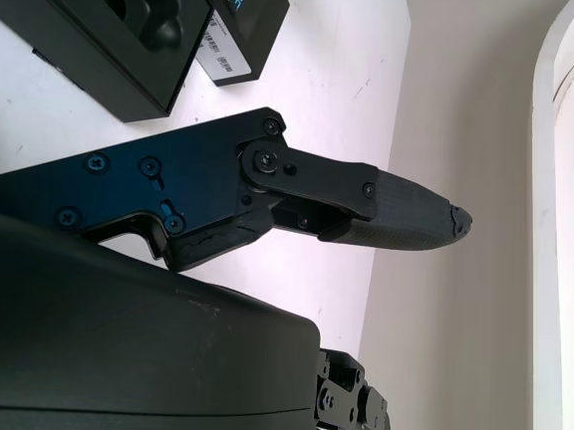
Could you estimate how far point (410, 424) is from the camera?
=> 72.3 centimetres, roughly.
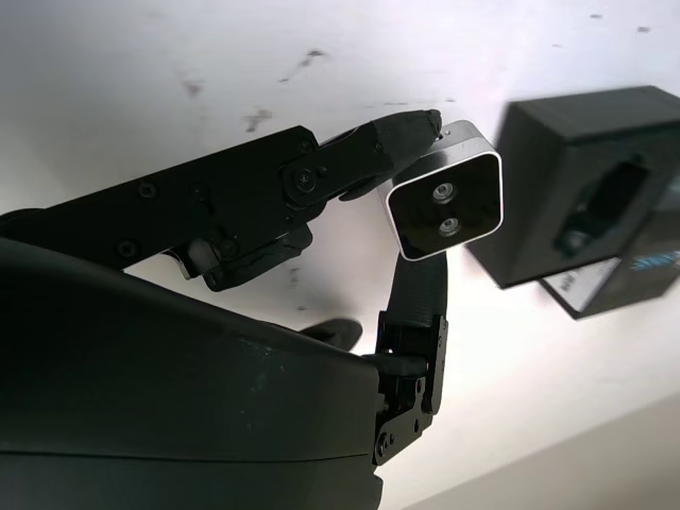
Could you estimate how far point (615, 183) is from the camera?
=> 20.9 centimetres, roughly.
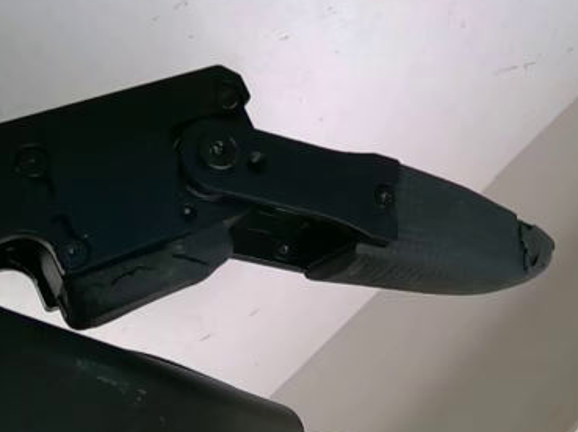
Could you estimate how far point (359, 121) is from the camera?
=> 49.8 centimetres, roughly.
